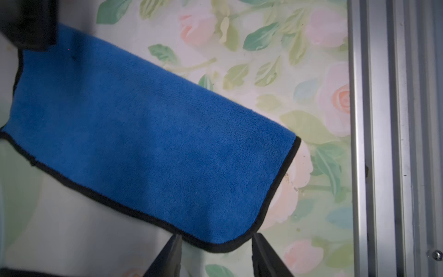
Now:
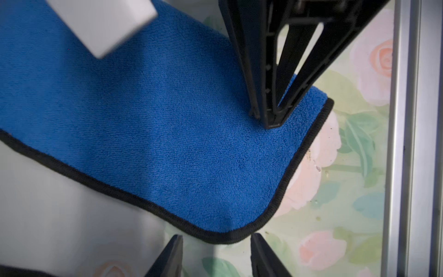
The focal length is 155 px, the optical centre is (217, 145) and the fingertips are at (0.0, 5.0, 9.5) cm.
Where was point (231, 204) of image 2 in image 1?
[225, 220]
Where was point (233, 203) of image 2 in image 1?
[227, 219]
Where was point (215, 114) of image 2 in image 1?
[211, 151]
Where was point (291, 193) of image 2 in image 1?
[274, 210]
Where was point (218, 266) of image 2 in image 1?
[218, 271]
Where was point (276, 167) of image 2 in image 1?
[260, 190]
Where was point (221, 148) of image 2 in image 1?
[216, 177]
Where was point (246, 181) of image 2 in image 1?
[237, 202]
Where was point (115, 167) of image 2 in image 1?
[136, 194]
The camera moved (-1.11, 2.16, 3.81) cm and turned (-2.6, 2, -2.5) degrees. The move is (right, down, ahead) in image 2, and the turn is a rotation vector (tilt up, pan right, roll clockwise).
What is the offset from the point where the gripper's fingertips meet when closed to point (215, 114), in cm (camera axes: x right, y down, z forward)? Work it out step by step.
Same point in image 1: (211, 151)
Lens distortion: small, but non-square pixels can throw off triangulation
Estimated depth ≈ 13.1 cm
Right of the camera ≈ -0.2 cm
Down from the camera ≈ -2.4 cm
Offset = (right, down, depth) − fingertips = (-0.2, -2.4, 13.1) − (0.0, 5.0, 9.5) = (-0.2, -7.4, 3.6) cm
Between the fingers? no
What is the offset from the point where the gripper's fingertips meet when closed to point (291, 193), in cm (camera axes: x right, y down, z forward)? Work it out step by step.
Same point in image 1: (274, 210)
Lens distortion: small
Corrected for the turn = (274, 210) rotated by (2.6, -2, 2.5) degrees = (264, 203)
Parallax in x = 264 − 291 = -27 px
Pixels from centre = 264 − 217 = 47 px
Depth = (focal length × move right − pixels from centre × move ahead) ÷ parallax = (155 × (-1.11) − 47 × 3.81) ÷ (-27) = (-172.05 − 179.07) ÷ (-27) = -351.12 ÷ (-27) = 13.0 cm
Right of the camera ≈ 6.2 cm
Down from the camera ≈ 3.8 cm
Offset = (right, down, depth) − fingertips = (6.2, 3.8, 13.0) − (0.0, 5.0, 9.5) = (6.2, -1.2, 3.5) cm
Between the fingers? no
